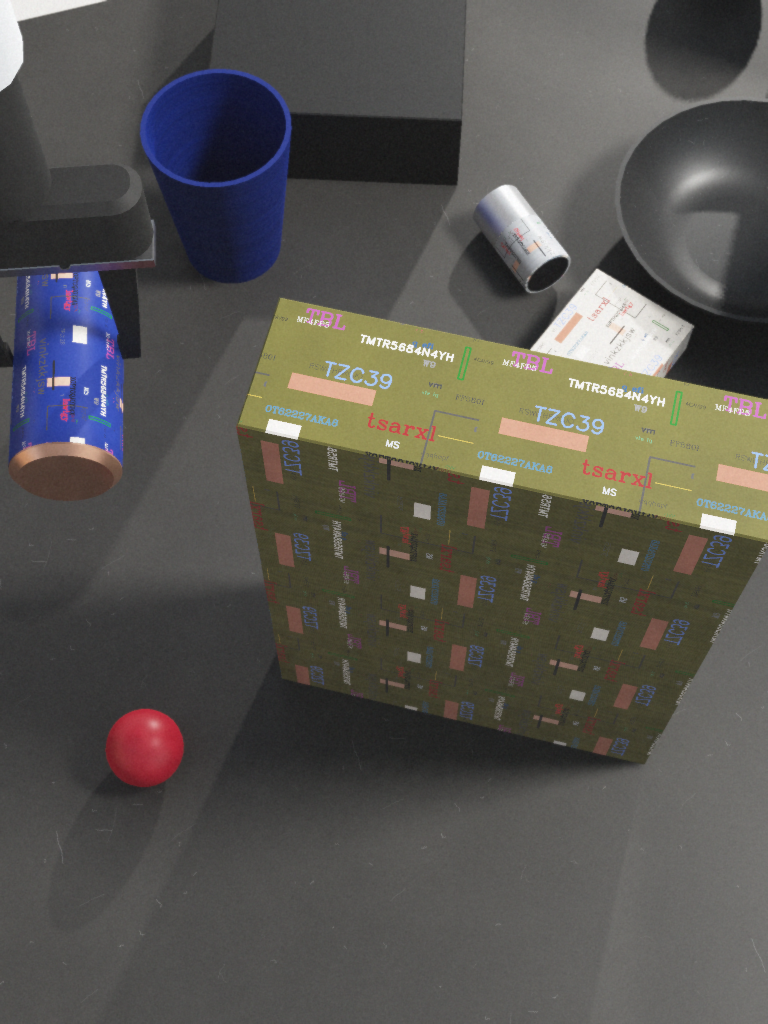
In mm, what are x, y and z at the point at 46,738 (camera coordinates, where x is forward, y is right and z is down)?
(779, -180, 121)

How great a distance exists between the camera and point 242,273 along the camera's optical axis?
35.35 inches

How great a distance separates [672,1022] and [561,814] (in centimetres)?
11.4

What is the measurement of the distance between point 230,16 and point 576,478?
51.9cm

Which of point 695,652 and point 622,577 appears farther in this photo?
point 695,652

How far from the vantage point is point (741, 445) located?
1.770 feet

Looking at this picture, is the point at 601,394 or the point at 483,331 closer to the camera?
the point at 601,394

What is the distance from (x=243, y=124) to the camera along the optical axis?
0.87 metres

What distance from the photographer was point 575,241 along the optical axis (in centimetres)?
92.3

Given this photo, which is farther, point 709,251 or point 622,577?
point 709,251

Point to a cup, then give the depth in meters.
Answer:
(215,148), 0.887 meters

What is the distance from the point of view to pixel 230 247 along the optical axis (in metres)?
0.87

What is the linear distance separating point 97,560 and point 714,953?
0.39 metres

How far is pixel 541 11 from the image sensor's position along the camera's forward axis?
3.307 ft

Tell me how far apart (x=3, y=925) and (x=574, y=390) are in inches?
16.17

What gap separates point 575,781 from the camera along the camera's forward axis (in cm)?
76.9

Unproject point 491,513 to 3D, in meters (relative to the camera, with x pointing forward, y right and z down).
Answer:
(0.556, 0.041, 0.001)

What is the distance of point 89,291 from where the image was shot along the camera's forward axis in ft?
2.34
